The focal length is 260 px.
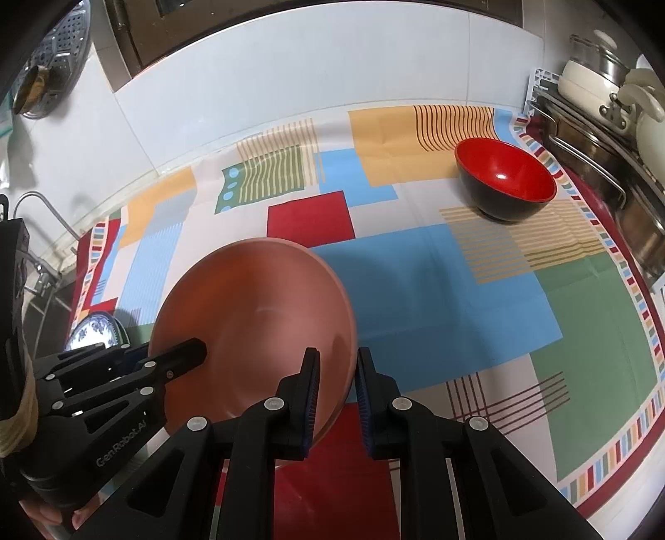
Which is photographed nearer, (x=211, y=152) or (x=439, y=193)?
(x=439, y=193)

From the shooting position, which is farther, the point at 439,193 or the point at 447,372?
the point at 439,193

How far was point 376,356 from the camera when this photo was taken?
19.1cm

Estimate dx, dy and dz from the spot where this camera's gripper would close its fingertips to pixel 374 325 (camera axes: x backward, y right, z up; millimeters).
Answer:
(-76, 29, 5)

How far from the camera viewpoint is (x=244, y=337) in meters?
0.167

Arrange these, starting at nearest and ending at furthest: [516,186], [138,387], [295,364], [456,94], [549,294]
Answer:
[138,387], [295,364], [549,294], [516,186], [456,94]

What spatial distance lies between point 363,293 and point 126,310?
1.011 feet

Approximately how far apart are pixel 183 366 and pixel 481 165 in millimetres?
347

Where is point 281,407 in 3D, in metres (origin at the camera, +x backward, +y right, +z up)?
(-0.075, -0.018, -0.039)

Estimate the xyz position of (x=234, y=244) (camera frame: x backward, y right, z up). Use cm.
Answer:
(-15.5, -6.6, 2.7)

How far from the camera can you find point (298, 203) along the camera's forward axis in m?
0.302

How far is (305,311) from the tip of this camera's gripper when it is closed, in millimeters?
43

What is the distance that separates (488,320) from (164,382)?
23.7 centimetres

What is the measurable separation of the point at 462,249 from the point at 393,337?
0.381 ft

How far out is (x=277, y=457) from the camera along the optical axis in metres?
0.065

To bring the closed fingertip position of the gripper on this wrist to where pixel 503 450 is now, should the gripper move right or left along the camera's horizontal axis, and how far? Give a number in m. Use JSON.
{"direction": "right", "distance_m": 0.047}

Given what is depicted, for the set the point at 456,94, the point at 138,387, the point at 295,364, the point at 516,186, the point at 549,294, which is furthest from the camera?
the point at 456,94

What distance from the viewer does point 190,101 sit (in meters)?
0.273

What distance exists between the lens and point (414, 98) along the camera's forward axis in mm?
326

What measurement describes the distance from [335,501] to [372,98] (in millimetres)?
494

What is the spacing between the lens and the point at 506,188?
24.2 centimetres

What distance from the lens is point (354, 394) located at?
0.178 m

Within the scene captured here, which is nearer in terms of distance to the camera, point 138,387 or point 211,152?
point 138,387

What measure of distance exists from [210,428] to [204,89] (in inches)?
16.95

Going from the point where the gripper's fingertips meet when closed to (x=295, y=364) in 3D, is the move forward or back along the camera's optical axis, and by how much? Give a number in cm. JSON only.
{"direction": "forward", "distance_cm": 2.5}

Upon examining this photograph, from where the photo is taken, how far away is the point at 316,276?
0.477 feet

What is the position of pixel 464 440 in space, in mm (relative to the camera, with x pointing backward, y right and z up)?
(-62, 40, -48)
